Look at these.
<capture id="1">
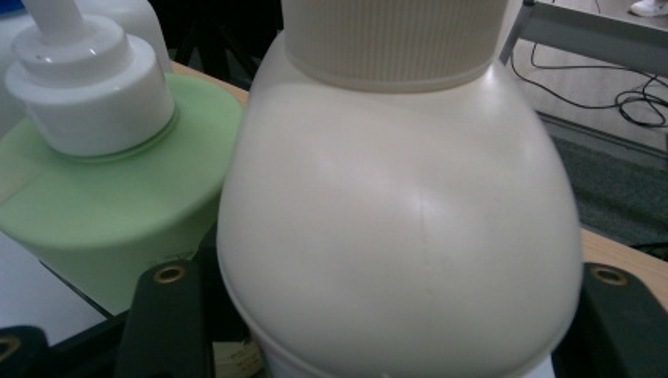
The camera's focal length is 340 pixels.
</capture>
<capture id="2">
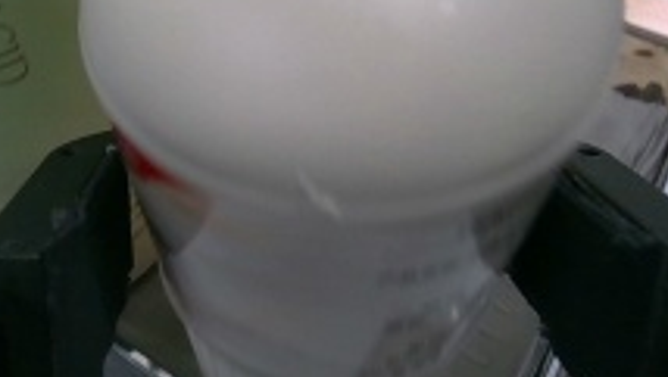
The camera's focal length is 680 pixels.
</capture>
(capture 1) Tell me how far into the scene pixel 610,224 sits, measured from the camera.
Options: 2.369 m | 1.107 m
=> 1.107 m
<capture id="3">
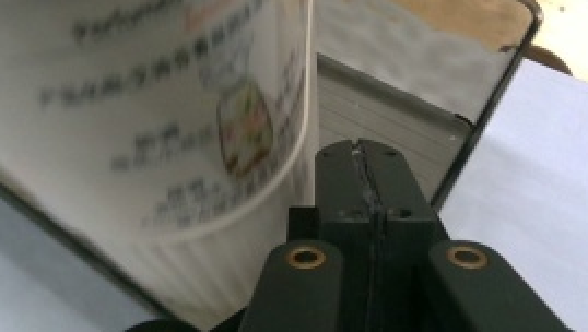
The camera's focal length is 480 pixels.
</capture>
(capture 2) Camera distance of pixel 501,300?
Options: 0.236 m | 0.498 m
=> 0.236 m
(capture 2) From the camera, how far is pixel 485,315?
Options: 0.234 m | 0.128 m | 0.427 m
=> 0.234 m
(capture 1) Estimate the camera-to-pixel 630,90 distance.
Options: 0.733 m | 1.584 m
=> 1.584 m
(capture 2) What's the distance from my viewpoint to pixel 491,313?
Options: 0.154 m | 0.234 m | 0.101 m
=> 0.234 m
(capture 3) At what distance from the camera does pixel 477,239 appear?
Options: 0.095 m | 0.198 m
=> 0.198 m
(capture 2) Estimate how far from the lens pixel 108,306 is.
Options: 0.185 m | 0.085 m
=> 0.085 m
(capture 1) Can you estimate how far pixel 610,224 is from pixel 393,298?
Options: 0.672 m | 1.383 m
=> 1.383 m
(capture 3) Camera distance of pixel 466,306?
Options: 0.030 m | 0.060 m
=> 0.060 m
